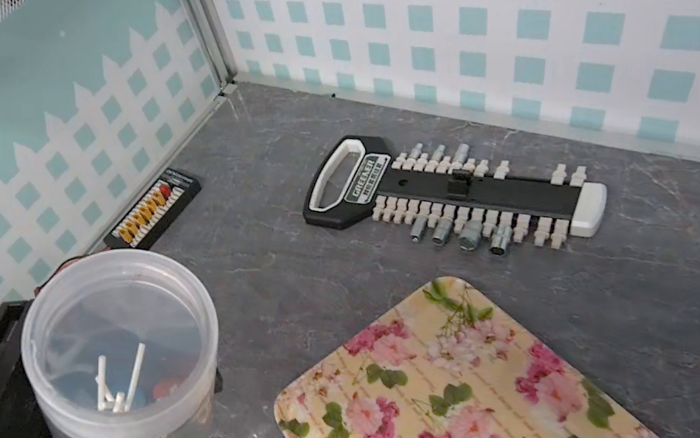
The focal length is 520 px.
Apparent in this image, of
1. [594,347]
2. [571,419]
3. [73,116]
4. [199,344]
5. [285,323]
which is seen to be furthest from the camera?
[73,116]

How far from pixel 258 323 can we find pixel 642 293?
13.27 inches

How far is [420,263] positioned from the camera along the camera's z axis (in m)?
0.581

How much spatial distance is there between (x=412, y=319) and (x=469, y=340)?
0.051 metres

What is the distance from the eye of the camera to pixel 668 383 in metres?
0.472

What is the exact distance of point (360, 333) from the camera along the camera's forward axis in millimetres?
518

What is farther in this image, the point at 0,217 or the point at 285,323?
the point at 0,217

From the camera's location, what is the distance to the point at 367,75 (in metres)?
0.800

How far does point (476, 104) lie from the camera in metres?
0.742

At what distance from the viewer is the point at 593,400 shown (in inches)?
18.13

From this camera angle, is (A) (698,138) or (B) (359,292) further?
(A) (698,138)

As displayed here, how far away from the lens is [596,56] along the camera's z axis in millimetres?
636

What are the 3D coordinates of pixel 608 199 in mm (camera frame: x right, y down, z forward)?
(230, -12, 595)

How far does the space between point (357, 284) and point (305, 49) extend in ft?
1.305

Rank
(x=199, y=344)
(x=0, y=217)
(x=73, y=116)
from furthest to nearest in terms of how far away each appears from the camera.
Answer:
(x=73, y=116), (x=0, y=217), (x=199, y=344)

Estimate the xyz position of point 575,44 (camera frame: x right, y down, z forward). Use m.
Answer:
(0.210, -0.158, 0.637)

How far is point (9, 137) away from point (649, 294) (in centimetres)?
72.9

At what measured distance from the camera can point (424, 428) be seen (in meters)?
0.465

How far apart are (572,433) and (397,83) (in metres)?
0.475

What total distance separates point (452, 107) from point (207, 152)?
0.336 metres

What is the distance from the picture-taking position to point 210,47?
89.7 cm

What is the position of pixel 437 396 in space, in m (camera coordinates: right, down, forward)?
(0.070, 0.145, 0.481)

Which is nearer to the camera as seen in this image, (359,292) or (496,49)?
(359,292)
